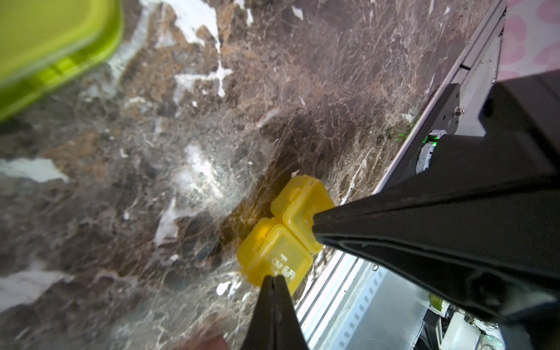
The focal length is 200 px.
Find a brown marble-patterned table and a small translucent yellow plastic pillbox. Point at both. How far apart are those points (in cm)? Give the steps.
Brown marble-patterned table: pixel (197, 136), depth ≈ 8.5 cm
Small translucent yellow plastic pillbox: pixel (273, 246), depth ≈ 9.5 cm
Difference in the image plane ≈ 5.8 cm
Depth difference = 9.5 - 8.5 = 1.0 cm
Straight-line distance = √(difference in the image plane² + depth difference²) = √(5.8² + 1.0²) = 5.9 cm
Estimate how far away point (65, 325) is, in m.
0.073
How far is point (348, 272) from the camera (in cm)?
20.0
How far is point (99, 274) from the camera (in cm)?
7.6
